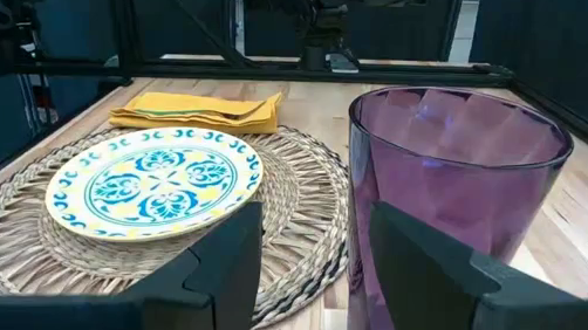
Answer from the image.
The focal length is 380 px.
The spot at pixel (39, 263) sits 29.2 centimetres from the camera.
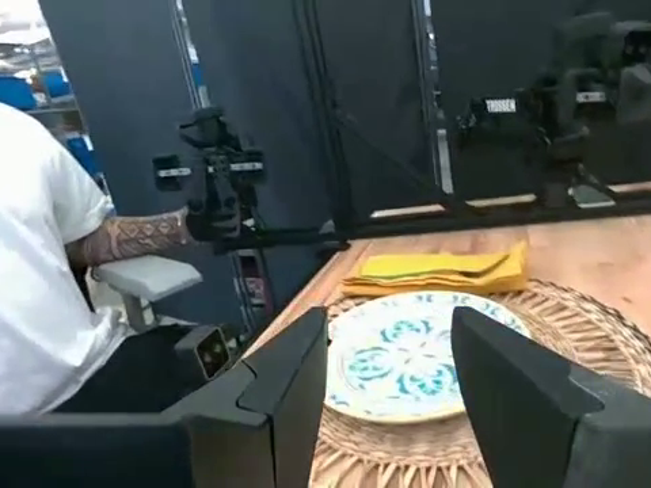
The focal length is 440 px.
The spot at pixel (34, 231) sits 60.7 centimetres from the camera.
